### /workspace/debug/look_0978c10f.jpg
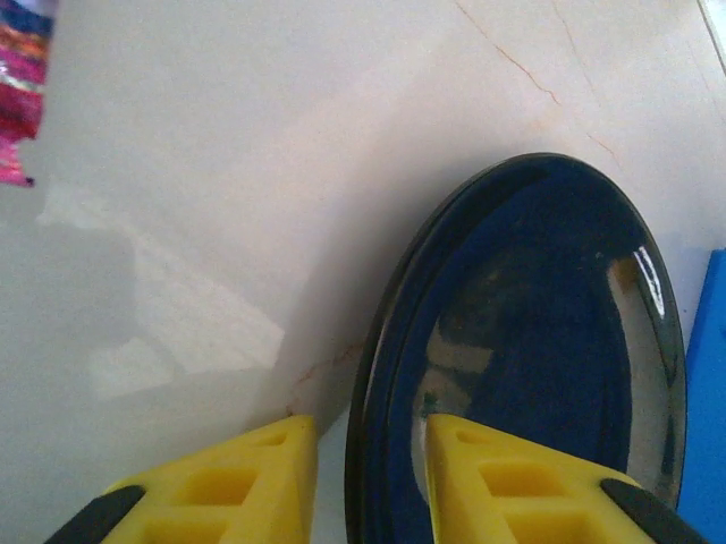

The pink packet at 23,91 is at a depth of 4.8 centimetres.
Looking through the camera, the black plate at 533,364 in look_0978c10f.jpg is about 13.4 centimetres away.
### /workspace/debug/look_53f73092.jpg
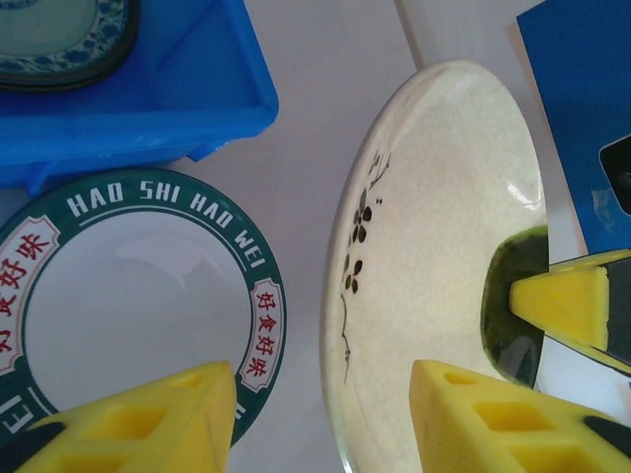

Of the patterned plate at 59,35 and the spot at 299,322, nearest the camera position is the patterned plate at 59,35.
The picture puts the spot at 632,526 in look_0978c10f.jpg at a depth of 5.3 centimetres.
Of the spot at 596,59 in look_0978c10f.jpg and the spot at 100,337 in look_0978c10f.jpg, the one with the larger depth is the spot at 596,59 in look_0978c10f.jpg.
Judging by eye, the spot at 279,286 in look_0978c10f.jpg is 9.3 centimetres from the camera.
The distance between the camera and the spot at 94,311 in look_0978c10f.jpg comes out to 7.4 centimetres.
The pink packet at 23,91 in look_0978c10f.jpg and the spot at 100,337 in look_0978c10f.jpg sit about 4.1 centimetres from each other.
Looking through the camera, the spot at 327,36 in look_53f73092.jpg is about 42.0 centimetres away.
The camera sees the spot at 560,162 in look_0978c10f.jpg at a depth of 12.4 centimetres.
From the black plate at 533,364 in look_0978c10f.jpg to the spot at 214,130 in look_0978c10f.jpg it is 10.9 centimetres.
